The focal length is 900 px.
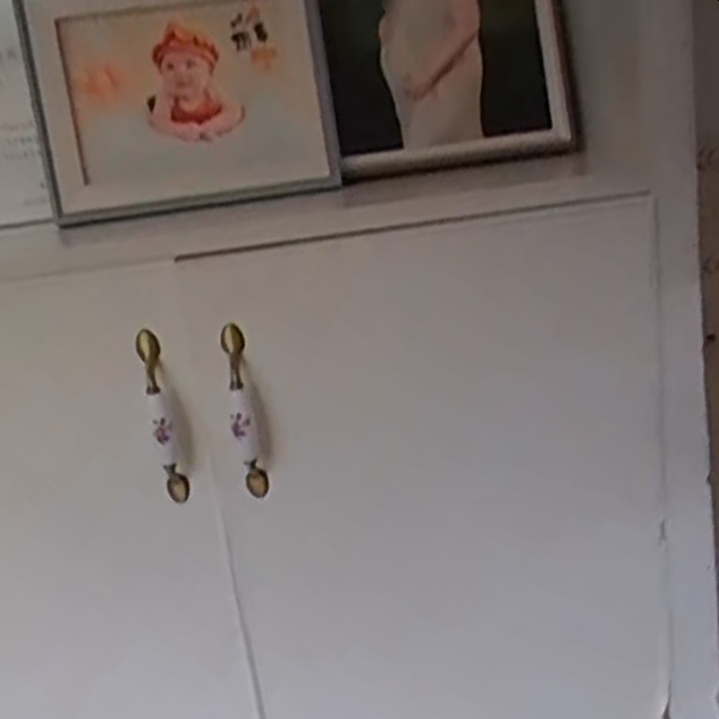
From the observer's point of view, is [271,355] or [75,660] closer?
[271,355]

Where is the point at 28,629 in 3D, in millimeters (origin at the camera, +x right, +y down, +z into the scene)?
(-280, 230, 774)

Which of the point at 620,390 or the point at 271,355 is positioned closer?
the point at 271,355

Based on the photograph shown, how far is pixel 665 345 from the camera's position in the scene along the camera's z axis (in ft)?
2.401

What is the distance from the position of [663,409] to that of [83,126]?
55.1cm

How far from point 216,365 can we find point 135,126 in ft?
0.737

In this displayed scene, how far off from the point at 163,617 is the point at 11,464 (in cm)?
18.1

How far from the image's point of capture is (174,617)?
769mm

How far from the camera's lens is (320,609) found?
32.28 inches

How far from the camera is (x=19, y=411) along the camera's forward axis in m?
0.699

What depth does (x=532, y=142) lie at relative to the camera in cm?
79.8

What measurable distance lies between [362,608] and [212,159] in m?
0.430

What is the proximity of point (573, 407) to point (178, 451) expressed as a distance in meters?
0.347

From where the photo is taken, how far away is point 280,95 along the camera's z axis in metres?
0.758

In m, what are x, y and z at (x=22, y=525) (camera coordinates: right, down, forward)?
(-0.272, 0.134, 0.738)

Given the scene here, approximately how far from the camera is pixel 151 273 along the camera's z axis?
0.669m

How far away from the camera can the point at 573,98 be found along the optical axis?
0.795 metres

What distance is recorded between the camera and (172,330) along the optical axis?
684 millimetres

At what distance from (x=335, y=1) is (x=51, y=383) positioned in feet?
1.328

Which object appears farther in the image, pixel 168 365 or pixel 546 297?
pixel 546 297

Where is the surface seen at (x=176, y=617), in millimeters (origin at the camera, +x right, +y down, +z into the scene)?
(-155, 218, 769)
